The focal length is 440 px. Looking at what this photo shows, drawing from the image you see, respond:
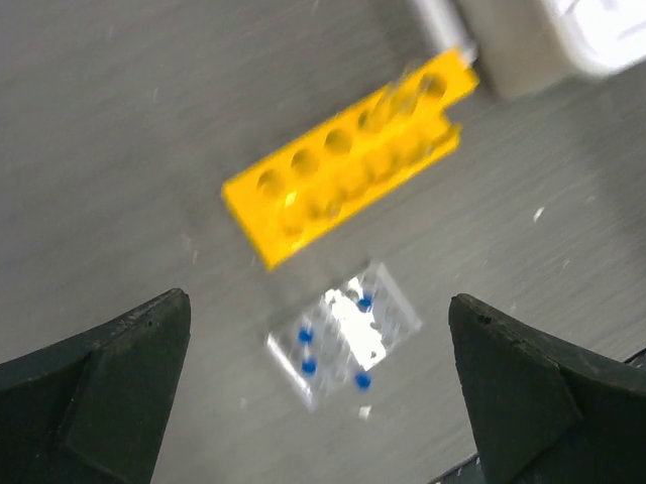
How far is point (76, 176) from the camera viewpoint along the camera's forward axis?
1.333 ft

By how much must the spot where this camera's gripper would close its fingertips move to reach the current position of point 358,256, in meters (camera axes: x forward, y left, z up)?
(0.290, -0.038, 0.004)

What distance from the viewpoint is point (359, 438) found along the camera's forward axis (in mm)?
434

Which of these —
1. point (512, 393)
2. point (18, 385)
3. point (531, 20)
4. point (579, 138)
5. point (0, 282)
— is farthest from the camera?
point (579, 138)

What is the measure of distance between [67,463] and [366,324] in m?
0.37

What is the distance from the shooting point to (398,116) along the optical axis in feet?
1.16

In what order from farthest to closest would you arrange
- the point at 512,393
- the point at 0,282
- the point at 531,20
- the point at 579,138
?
the point at 579,138, the point at 0,282, the point at 531,20, the point at 512,393

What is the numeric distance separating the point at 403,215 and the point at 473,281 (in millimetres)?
103

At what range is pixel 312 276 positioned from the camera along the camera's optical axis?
43.3cm

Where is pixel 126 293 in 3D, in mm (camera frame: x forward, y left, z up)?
(410, 185, -49)

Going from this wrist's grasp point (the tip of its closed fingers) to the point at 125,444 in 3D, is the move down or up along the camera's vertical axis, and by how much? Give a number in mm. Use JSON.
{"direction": "down", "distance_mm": 28}

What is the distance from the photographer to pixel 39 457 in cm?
7.1

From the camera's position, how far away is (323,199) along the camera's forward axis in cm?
42.2

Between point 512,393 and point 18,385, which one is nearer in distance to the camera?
point 18,385

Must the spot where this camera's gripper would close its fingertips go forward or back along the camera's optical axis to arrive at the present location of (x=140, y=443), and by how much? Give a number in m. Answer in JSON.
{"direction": "back", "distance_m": 0.040}

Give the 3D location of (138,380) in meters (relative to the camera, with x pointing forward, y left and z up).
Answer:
(0.108, 0.046, -0.034)

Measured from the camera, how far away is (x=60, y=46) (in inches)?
16.04

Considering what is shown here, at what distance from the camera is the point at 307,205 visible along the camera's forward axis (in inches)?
16.52

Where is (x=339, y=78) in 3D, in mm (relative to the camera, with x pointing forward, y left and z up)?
(442, -17, 166)

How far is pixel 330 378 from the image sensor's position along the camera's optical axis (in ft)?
1.40

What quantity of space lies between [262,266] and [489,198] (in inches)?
9.71

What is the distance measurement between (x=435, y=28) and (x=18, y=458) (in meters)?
0.47

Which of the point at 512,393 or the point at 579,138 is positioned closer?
the point at 512,393

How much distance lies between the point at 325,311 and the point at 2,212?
0.31 m

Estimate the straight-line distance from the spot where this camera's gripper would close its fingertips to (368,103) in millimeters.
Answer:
243

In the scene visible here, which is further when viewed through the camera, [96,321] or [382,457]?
[382,457]

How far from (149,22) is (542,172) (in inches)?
16.89
